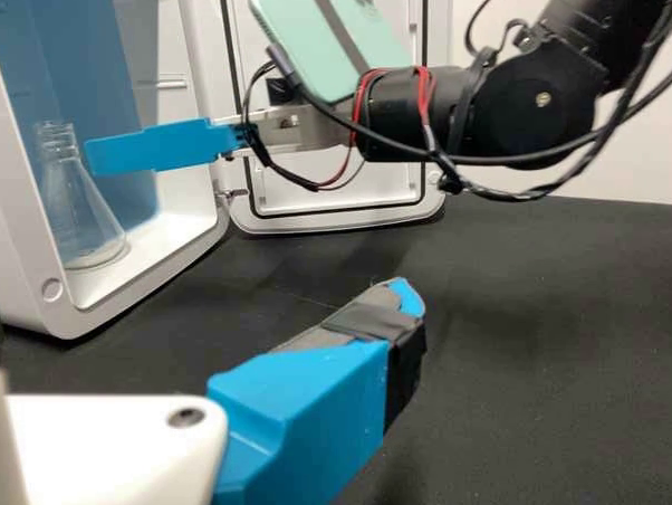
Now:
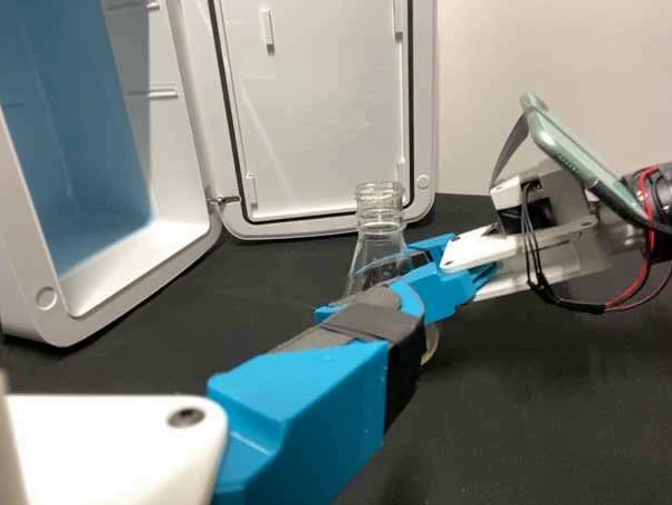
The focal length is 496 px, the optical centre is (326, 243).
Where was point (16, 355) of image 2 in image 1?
[20, 348]
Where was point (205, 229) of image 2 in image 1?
[213, 222]
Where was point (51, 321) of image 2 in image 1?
[57, 312]
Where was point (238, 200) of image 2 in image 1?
[246, 193]
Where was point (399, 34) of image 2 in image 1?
[413, 25]
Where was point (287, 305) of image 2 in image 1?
[295, 301]
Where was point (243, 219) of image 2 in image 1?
[251, 213]
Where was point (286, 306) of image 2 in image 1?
[294, 302]
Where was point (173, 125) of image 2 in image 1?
[182, 116]
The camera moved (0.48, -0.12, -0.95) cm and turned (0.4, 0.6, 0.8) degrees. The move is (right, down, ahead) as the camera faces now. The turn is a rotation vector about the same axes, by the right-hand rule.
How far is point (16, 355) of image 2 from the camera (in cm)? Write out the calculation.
In image 1: (20, 348)
Lens distortion: small
Without the rotation = (20, 348) rotated by (-0.4, -0.6, -0.8) degrees = (14, 357)
Shift in x = 14 - 16 = -2 px, too small to triangulate
Depth ≈ 44.6 cm
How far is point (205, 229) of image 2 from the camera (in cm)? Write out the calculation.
In image 1: (213, 222)
Lens distortion: small
Without the rotation = (213, 222) rotated by (-0.4, -0.6, -0.8) degrees = (207, 227)
Shift in x = 207 - 205 = 2 px, too small to triangulate
Depth ≈ 61.1 cm
